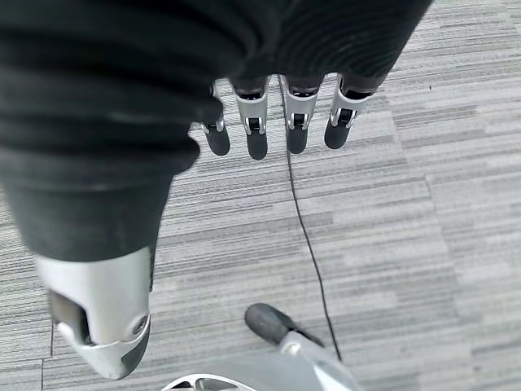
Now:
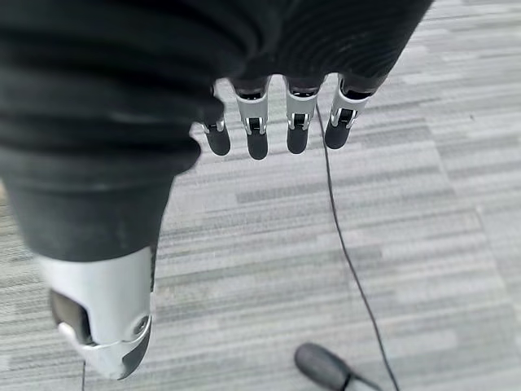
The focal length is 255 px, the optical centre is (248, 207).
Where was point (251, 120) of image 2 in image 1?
on the gripper
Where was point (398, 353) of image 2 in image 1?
[341, 311]
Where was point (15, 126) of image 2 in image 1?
on the gripper
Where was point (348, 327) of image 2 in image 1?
[296, 288]
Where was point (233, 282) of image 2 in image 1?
[191, 248]
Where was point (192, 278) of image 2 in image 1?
hidden
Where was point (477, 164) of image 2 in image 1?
[432, 135]
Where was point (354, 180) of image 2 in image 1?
[312, 151]
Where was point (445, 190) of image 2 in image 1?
[399, 160]
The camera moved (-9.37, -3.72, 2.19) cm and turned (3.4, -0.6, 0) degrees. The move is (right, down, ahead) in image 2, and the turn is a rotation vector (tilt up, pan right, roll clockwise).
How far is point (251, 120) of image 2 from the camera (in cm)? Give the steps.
Match in image 1: it moves with the camera, so can't triangulate
Estimated depth ≈ 16.0 cm
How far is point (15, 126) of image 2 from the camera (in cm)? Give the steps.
Match in image 1: it moves with the camera, so can't triangulate
Estimated depth ≈ 4.4 cm
